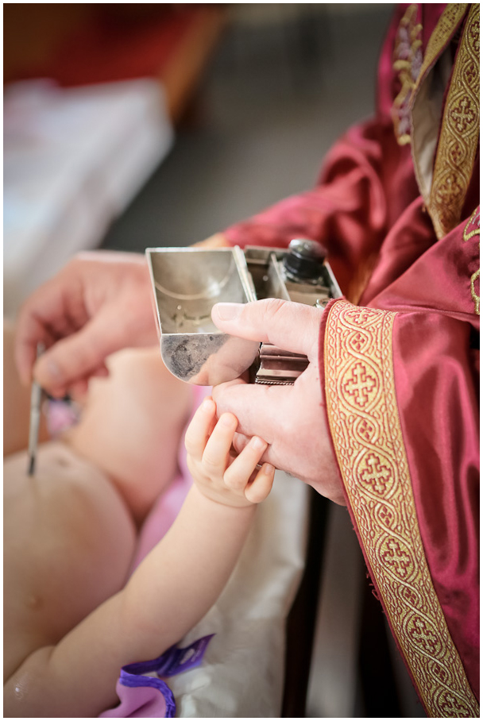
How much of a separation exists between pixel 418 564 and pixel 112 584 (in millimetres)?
292

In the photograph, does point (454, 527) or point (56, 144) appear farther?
point (56, 144)

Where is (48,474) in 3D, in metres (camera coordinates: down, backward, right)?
(0.12, -0.58, -0.21)

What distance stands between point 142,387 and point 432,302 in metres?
0.43

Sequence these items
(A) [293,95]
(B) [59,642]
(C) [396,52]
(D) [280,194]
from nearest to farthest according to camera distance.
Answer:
(B) [59,642] < (C) [396,52] < (D) [280,194] < (A) [293,95]

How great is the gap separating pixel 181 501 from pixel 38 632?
17 centimetres

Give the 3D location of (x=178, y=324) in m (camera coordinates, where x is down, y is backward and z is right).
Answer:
(-0.02, -0.37, -0.04)

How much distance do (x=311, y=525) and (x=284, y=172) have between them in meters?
0.90

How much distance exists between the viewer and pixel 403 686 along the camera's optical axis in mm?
495

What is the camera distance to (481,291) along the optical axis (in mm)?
329

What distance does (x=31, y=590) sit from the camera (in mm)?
477

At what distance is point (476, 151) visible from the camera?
424 millimetres

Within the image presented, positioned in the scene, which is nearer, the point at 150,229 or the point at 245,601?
the point at 245,601

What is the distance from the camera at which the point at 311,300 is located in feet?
1.23

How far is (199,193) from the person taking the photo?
1.14 m

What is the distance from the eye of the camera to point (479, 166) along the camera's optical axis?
427 millimetres

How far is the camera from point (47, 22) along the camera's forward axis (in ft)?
5.70

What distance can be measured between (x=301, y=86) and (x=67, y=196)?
755mm

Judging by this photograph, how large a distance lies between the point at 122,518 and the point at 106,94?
1.31 meters

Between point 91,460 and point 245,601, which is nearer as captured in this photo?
point 245,601

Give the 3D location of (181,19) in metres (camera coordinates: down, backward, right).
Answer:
(-1.13, -1.79, -0.20)

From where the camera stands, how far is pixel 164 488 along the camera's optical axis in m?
0.65

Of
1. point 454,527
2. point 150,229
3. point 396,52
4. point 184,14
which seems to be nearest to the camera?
point 454,527
